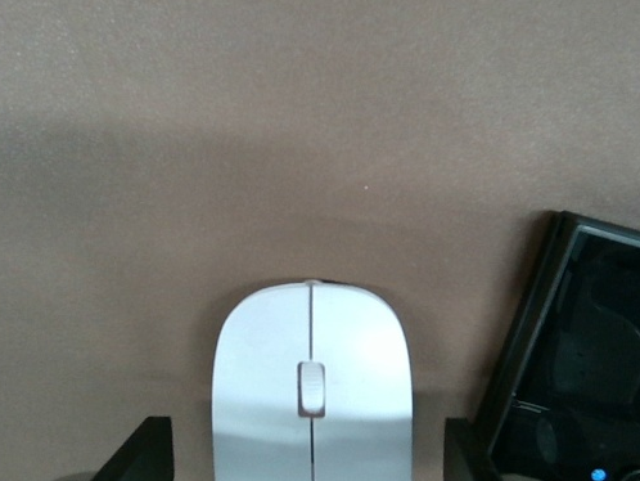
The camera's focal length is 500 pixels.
**Depth to the spot at pixel (614, 217), please.**
14.3 cm.

**Distance of the white mouse at (311, 432) from the lens?**
13.4 cm.

**The spot at pixel (351, 261): less than 7.7 cm from camera? (yes/no)**
No.

**What's the spatial distance between the white mouse at (311, 432) and the black folded phone at (625, 360)?**
9.1 cm.

**does the camera sit more than 10 cm from the black folded phone at (625, 360)
(yes/no)**
Yes.

**Measure the spot at pixel (351, 261) to the spot at pixel (183, 111), straight line.**
6.4 cm.

**distance camera the spot at pixel (265, 308)**
13.7 cm.

**I'd like the distance from the camera to the spot at pixel (210, 82).**
14.0 cm.

